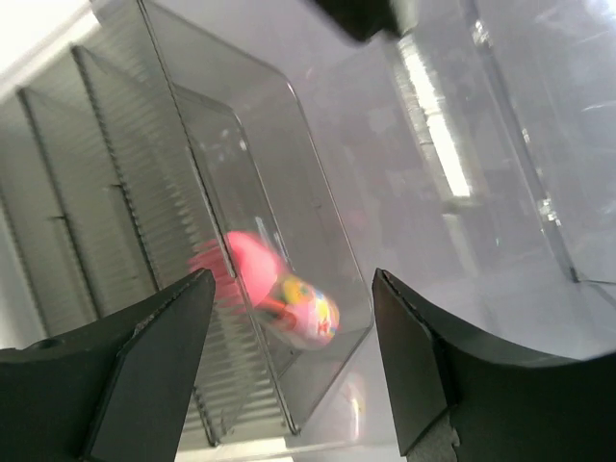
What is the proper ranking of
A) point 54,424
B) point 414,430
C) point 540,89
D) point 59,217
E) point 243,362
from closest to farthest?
point 54,424 → point 414,430 → point 243,362 → point 59,217 → point 540,89

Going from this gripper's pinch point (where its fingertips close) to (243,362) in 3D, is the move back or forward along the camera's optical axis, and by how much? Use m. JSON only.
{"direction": "forward", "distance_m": 0.048}

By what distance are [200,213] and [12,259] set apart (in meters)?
0.152

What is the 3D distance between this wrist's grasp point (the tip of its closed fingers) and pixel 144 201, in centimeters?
10.5

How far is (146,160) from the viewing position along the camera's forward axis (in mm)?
201

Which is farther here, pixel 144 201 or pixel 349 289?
pixel 349 289

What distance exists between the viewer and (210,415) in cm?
20.8

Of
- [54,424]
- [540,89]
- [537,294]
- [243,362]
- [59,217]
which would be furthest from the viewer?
[537,294]

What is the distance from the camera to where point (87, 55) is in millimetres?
212

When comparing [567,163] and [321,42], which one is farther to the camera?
[321,42]

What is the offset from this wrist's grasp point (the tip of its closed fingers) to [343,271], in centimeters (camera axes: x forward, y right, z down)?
(21.5, 4.0, 1.7)

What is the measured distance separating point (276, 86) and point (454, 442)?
337 millimetres

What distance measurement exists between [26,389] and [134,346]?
0.031 meters

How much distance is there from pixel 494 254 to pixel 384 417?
0.219 m

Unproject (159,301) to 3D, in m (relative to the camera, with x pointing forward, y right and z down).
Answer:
(0.107, -0.042, 0.018)

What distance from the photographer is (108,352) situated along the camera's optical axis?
7.3 centimetres

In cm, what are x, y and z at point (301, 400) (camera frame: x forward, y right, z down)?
(20.9, -0.4, 9.1)

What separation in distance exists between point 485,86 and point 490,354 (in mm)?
318

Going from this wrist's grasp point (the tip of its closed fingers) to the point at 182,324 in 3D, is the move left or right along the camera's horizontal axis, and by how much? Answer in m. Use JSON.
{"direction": "left", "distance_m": 0.032}

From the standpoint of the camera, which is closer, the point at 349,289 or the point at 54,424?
the point at 54,424

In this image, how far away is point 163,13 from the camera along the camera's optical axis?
20.8 cm

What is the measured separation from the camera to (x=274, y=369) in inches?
7.80

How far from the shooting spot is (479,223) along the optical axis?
335 mm

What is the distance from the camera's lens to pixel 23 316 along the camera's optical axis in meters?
0.240

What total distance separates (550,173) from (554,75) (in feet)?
0.261

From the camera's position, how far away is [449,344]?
0.256 feet

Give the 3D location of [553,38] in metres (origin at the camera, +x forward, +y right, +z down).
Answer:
(0.299, 0.197, -0.160)
